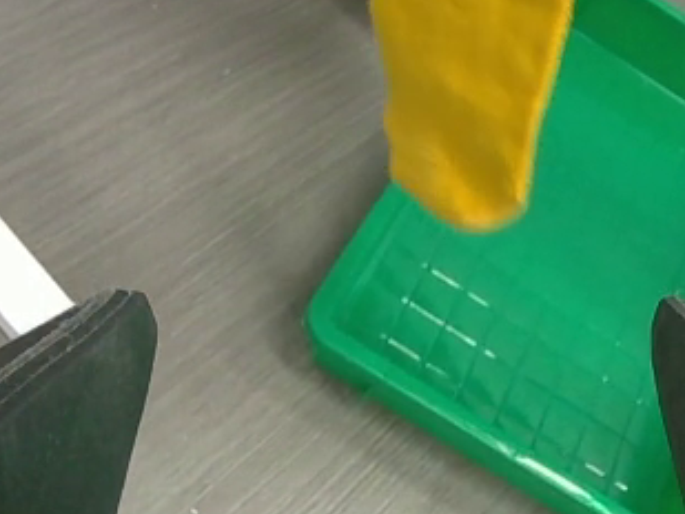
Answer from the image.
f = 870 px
Find the distance between the spot at pixel (x=643, y=326) and the camera. Measure in centimeters. Just the number. 55.1
Find the distance between the spot at pixel (x=16, y=178) and the camera. Measure in centimeters. Just the number. 48.6
Find the distance between the spot at pixel (x=76, y=111) and the camera. Measure in centimeters. Just the number. 51.2
Find the distance between the spot at pixel (x=428, y=184) and the camera. Measure in centimeters. Just the number. 31.7
Find the distance between the spot at pixel (x=304, y=87) and the camera. Measure in centimeters. Just the number. 56.3
